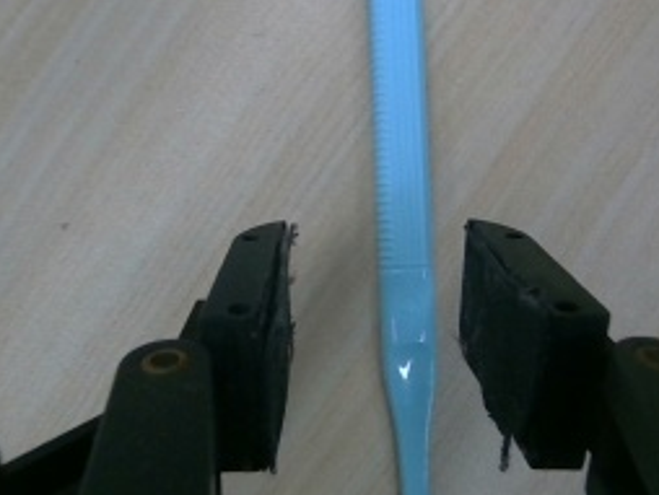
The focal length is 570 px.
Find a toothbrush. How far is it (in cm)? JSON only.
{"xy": [403, 169], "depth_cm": 13.4}
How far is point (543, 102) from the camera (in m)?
0.136
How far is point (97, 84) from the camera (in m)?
0.137
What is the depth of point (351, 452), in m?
0.137
